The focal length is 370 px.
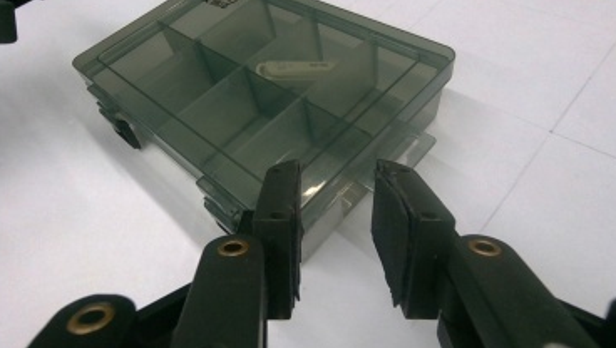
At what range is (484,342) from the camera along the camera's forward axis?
5.6 cm

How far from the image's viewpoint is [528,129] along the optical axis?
0.21m

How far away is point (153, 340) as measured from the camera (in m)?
0.06

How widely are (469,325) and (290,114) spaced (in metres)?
0.14

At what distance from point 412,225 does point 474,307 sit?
0.02 meters

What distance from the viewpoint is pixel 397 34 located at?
0.20m

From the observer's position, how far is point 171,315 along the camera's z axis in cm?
6.7

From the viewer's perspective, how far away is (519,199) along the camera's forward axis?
0.604 ft

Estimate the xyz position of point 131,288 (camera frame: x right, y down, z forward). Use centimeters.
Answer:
(-9.3, 6.1, 19.0)

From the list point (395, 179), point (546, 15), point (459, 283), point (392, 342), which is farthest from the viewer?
point (546, 15)

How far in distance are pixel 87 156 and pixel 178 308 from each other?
0.746 feet

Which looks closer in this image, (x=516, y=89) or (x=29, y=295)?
(x=29, y=295)

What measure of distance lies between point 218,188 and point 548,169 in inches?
6.68

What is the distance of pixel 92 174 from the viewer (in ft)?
0.79

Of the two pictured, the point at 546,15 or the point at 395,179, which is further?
the point at 546,15

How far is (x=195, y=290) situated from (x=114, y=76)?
0.653ft

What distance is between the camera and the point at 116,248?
0.20m

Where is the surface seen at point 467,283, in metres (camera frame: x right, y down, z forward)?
(0.029, 0.020, 0.064)

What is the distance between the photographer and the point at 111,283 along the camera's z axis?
0.19 metres

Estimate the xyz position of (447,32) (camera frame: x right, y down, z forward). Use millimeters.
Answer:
(102, -103, 267)

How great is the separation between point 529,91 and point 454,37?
0.226 feet

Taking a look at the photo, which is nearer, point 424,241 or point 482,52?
point 424,241

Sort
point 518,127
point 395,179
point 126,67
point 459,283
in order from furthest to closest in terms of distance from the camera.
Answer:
point 126,67, point 518,127, point 395,179, point 459,283
